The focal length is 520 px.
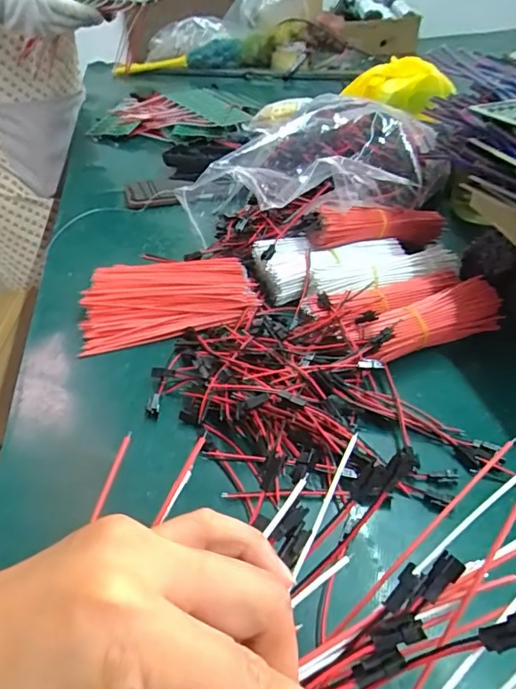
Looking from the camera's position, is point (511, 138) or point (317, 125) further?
point (317, 125)

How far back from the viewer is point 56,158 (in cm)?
93.3

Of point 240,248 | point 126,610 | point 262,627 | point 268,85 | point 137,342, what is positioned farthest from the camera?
point 268,85

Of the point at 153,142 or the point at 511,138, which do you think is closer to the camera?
the point at 511,138

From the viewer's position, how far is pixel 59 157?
94.0 cm

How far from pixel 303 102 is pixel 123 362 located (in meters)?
0.501

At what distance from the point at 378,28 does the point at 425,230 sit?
0.821 meters

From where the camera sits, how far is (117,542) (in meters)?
0.137

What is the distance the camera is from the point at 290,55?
1.112 metres

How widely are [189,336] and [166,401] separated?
0.066 metres

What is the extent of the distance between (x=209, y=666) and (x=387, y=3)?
1305 millimetres

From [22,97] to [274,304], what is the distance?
656 millimetres

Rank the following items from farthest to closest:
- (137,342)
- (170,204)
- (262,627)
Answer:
(170,204), (137,342), (262,627)

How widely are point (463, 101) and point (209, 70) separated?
85.3 cm

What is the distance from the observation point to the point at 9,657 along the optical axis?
0.383ft

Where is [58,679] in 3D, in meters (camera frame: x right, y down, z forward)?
(-0.044, 0.074, 0.114)

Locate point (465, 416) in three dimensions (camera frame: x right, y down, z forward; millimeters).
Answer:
(147, 51, 366)

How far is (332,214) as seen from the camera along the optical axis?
478 millimetres

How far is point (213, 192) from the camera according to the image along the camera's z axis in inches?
22.25

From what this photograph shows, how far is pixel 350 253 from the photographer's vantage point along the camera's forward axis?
492 mm

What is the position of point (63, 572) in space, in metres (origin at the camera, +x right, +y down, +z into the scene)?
(-0.049, 0.057, 0.129)

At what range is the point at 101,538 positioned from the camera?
0.136 metres

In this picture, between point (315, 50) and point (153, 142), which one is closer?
point (153, 142)
